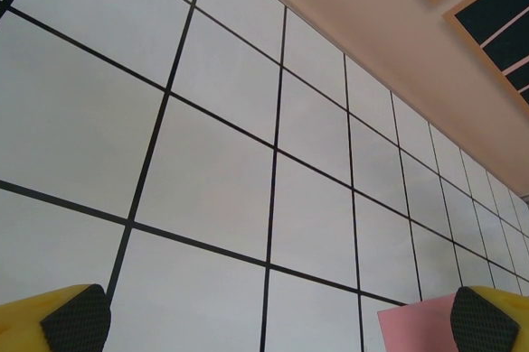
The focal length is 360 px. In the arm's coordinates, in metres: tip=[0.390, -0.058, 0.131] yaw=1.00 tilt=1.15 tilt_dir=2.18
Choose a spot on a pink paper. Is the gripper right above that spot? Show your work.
Pink paper: pixel (410, 323)
Going straight down, the gripper lands at: (115, 339)
Offset right in the image ≈ 0.249 m
Offset up in the image ≈ 0.029 m
Image right, in the arm's axes = (cos(yaw), sin(yaw)) = (cos(1.00), sin(1.00)) = (0.540, 0.841)
Image up, in the arm's axes = (-sin(yaw), cos(yaw)) = (-0.841, 0.540)
Move = offset right × image right + offset up × image up = 0.249 × (0.540, 0.841) + 0.029 × (-0.841, 0.540) = (0.110, 0.225) m
Goal = tip + move = (0.390, -0.058) + (0.110, 0.225) = (0.500, 0.167) m
Length of the move = √(0.110² + 0.225²) = 0.250 m
Lined up (within 0.02 m)? 0.250 ≥ 0.02, so no
